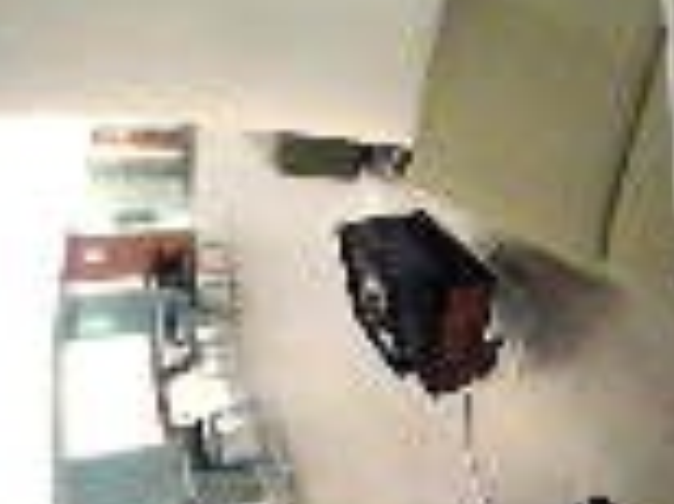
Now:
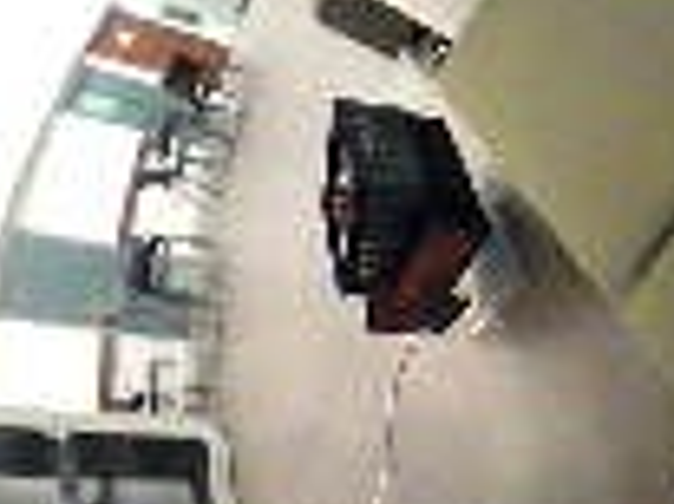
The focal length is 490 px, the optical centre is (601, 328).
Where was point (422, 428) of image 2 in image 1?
[504, 466]
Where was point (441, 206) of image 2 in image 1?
[450, 275]
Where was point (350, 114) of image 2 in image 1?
[352, 231]
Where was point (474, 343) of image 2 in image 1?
[519, 374]
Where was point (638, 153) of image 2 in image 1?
[570, 168]
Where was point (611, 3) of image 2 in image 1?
[511, 75]
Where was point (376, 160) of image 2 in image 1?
[387, 258]
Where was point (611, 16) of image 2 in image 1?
[515, 84]
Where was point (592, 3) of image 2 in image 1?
[498, 80]
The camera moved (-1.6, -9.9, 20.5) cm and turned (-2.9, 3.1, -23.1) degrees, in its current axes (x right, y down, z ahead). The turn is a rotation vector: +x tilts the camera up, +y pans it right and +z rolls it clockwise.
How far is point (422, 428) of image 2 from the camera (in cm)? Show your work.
In image 1: (504, 466)
Lens distortion: too large to triangulate
Depth ≈ 146.8 cm
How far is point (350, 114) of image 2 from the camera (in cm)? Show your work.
In image 1: (352, 231)
Lens distortion: too large to triangulate
Depth ≈ 92.0 cm
